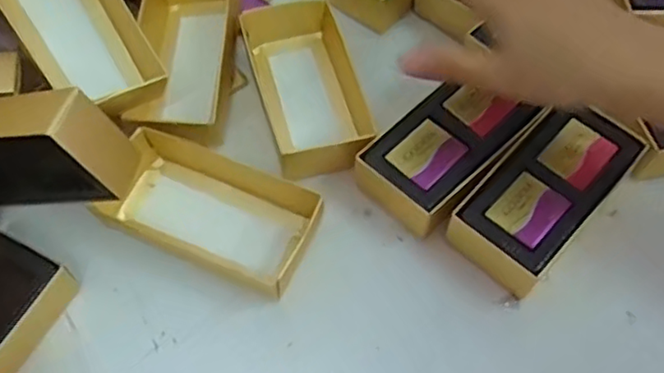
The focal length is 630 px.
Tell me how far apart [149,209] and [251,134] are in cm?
7.8

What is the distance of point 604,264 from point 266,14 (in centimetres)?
26.5

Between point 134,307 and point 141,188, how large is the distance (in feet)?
0.241

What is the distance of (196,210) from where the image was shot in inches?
14.89

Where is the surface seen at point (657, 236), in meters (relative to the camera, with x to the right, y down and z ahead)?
(0.183, 0.028, 0.358)

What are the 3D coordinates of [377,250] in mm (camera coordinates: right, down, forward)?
(26, 37, 365)

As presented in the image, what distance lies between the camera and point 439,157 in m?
0.360

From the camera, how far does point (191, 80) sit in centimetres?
41.9

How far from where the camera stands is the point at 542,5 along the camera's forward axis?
304mm

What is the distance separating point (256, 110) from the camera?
40.9 cm

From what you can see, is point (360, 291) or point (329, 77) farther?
point (329, 77)

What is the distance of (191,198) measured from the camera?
1.250 ft

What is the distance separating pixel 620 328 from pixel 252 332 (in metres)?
0.197

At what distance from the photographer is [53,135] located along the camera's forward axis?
0.958 feet

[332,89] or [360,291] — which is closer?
[360,291]

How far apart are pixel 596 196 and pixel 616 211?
32 mm

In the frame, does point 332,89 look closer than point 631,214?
No

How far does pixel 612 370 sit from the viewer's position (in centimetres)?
33.0

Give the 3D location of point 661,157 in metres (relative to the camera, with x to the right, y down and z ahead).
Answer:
(0.188, -0.017, 0.363)

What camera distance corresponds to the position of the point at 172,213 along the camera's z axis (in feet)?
1.237

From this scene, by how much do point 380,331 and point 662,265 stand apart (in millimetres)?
162
